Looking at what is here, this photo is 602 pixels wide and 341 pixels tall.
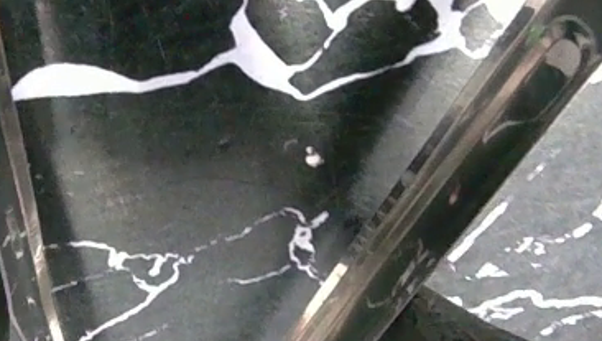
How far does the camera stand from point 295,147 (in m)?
0.134

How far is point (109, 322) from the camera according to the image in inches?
6.02

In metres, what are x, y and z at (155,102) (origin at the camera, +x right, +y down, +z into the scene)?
(-0.026, -0.012, 0.124)

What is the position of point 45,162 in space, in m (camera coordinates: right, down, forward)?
(-0.047, -0.002, 0.127)

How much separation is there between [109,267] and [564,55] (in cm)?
9.2

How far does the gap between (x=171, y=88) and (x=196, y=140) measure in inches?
0.46

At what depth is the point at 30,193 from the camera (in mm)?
130

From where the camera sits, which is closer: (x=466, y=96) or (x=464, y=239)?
(x=466, y=96)

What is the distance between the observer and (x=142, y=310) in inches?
5.99

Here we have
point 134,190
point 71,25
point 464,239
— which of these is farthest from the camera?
point 464,239

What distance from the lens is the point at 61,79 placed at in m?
0.118

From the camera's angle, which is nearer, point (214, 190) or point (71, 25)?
point (71, 25)

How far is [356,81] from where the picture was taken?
12.8 centimetres

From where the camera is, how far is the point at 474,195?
4.72 inches

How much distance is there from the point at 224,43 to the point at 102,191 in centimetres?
3.8

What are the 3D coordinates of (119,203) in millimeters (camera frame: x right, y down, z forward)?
(-35, 6, 135)

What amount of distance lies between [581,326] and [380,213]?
6.8 cm

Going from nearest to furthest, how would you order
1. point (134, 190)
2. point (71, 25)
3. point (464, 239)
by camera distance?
point (71, 25) < point (134, 190) < point (464, 239)

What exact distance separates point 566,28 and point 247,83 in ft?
0.164

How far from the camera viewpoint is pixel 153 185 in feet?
0.438

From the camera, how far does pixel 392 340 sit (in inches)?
5.31

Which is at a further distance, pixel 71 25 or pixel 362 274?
pixel 362 274

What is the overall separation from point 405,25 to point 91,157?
0.196ft
